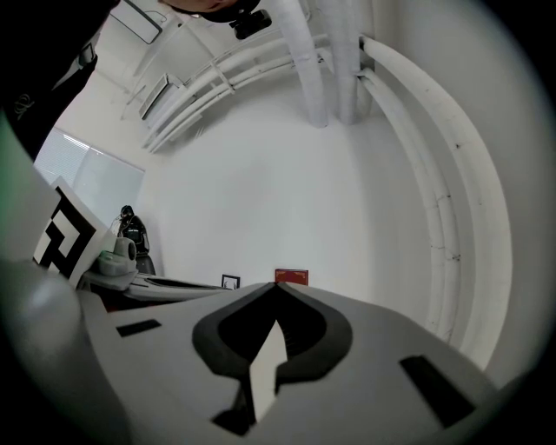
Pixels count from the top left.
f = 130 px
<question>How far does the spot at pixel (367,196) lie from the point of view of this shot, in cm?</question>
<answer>61.9 cm</answer>
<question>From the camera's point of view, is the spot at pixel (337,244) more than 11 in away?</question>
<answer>yes</answer>
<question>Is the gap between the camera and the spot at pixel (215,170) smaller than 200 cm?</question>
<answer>yes</answer>
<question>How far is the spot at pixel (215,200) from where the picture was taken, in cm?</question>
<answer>101.9 cm</answer>
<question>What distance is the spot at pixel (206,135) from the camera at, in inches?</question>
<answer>55.7 in</answer>
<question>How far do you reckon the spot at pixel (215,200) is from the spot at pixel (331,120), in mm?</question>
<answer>1094 mm</answer>
